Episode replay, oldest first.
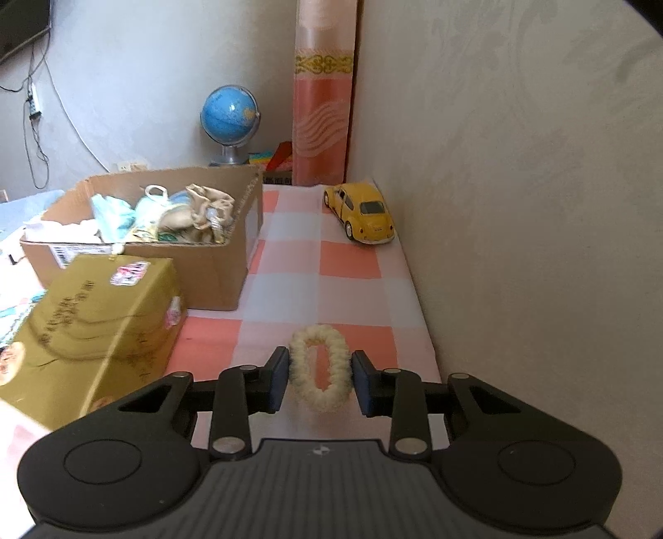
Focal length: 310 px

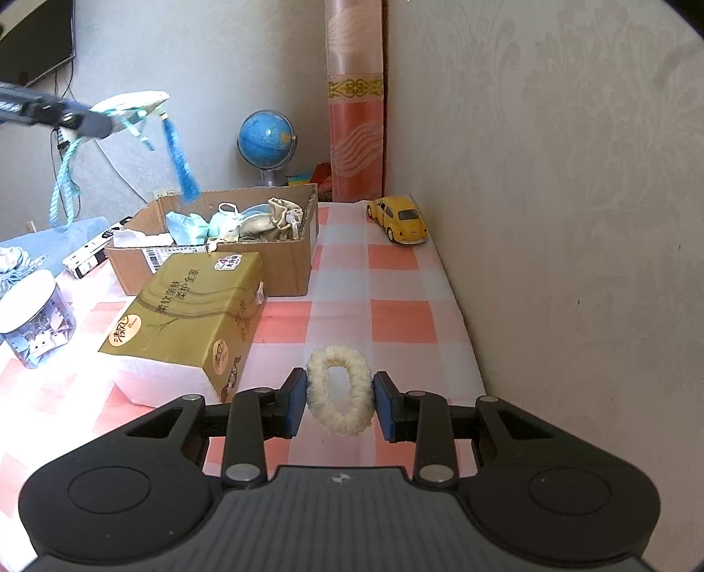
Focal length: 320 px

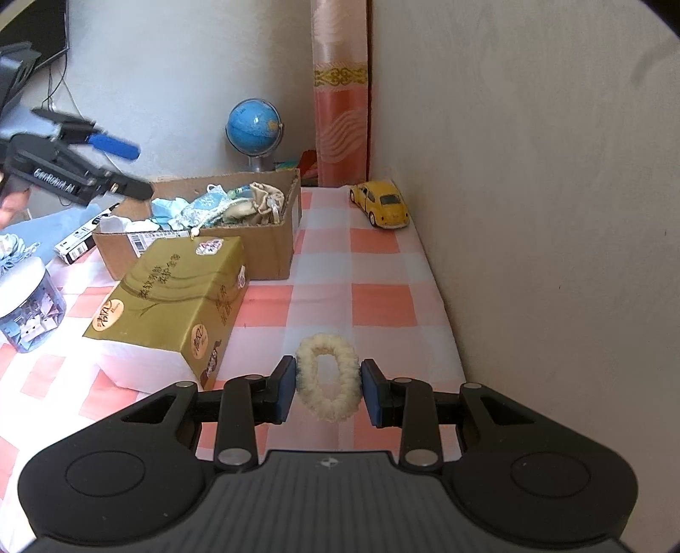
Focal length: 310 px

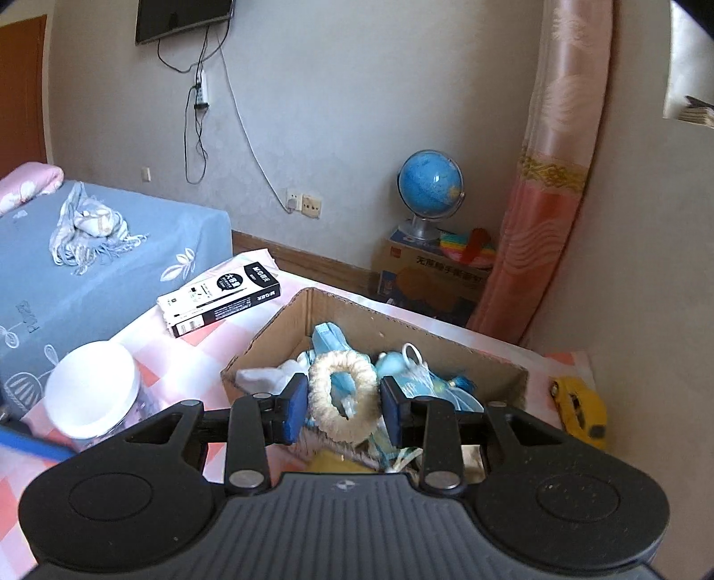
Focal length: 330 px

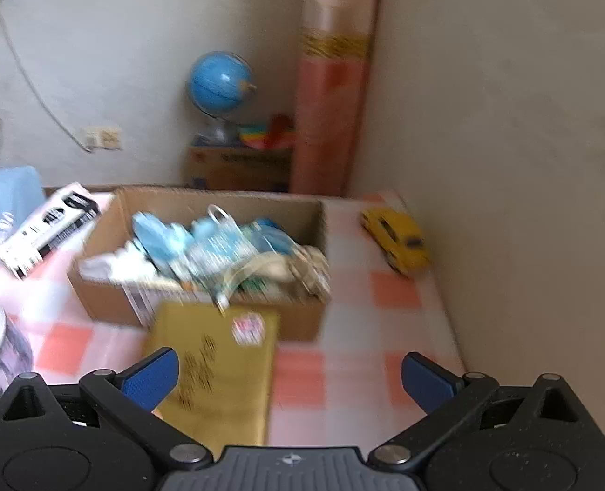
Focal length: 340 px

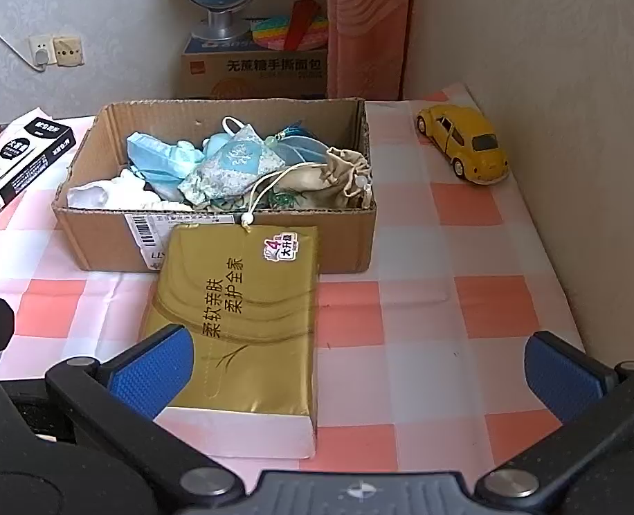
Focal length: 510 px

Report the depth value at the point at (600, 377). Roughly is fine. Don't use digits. Nine centimetres.
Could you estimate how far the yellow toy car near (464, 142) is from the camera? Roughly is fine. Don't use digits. Forty-four centimetres.
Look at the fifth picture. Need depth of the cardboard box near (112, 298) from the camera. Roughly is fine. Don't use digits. Twenty-six centimetres.
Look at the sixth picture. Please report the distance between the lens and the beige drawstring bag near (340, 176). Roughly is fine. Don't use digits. Thirty-three centimetres.
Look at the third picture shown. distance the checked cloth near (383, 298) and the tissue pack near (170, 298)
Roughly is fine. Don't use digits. Eighteen centimetres.
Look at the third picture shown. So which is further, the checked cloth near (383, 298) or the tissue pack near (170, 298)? The checked cloth.
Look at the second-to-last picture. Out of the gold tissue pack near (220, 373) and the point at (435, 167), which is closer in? The gold tissue pack near (220, 373).
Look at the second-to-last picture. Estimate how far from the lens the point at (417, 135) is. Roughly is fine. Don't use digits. Forty-seven centimetres.
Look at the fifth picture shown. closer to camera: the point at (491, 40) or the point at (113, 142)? The point at (491, 40).
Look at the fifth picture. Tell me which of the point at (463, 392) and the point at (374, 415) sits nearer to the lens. The point at (463, 392).
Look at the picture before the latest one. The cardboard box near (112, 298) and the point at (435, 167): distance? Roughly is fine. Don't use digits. Thirty-nine centimetres.
